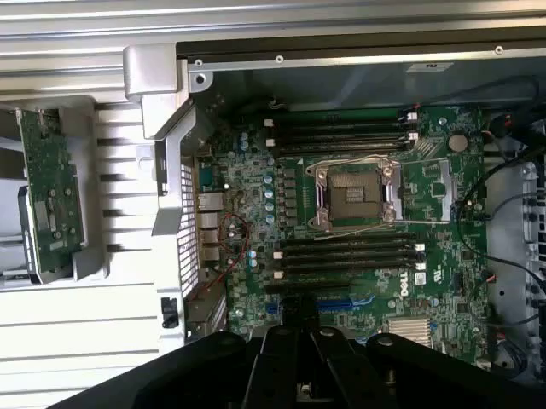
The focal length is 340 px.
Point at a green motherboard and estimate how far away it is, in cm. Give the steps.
Position in the image: (391, 268)
Edge pixels: (218, 240), (456, 234)
Span in the image = √((456 − 218)² + (240 − 234)²) = 238 px
Actual span ≈ 25.6 cm
Depth = focal length × actual span ÷ span in the image = 340 × 25.6 ÷ 238 = 36.6 cm
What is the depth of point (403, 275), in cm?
36.1
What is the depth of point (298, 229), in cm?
35.9
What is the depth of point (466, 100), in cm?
33.7
